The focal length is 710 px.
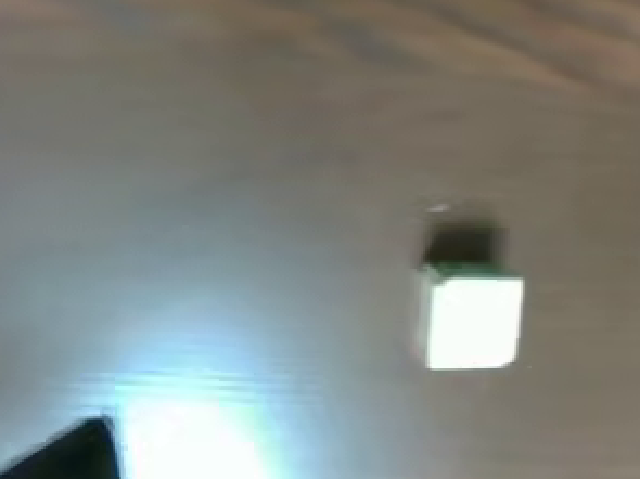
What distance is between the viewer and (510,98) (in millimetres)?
262

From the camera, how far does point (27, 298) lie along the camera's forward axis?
251mm

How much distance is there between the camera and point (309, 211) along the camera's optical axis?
259 mm

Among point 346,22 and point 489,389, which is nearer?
point 346,22

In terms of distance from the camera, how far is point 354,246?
26.4 centimetres

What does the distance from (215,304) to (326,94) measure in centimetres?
8.5

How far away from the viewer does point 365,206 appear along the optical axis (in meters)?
0.262

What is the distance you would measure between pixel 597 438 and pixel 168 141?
0.698 ft

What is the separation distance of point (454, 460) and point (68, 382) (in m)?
0.150

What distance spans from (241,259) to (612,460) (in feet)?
0.597

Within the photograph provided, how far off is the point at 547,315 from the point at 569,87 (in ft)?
0.301

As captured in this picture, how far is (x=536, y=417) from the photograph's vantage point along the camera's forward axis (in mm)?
287

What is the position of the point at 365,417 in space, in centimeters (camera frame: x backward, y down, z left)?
(-27.6, 6.9, -1.8)

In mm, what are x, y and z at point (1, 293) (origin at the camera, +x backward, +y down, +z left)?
(-250, 18, 106)

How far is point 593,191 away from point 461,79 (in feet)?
0.236

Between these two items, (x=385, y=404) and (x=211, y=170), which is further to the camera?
(x=385, y=404)

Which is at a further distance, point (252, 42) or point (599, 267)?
point (599, 267)

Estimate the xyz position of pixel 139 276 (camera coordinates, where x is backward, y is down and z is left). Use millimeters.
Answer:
(-255, 13, 62)

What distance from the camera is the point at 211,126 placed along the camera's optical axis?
0.249 m

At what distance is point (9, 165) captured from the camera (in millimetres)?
243

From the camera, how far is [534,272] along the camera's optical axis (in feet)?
0.905
